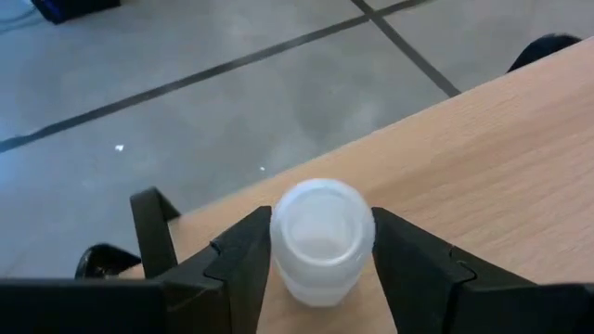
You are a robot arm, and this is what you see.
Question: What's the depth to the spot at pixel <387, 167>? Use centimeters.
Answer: The camera is 17.0 centimeters from the spot at pixel <387, 167>.

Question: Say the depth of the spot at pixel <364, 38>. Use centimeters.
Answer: It's about 177.2 centimeters away.

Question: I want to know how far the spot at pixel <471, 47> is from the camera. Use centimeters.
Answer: Estimated at 169.6 centimeters.

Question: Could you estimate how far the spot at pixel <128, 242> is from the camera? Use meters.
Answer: Estimated at 1.180 meters.

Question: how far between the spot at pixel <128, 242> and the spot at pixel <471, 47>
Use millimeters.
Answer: Looks like 1991 millimeters.

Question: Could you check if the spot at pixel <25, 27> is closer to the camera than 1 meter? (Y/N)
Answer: N

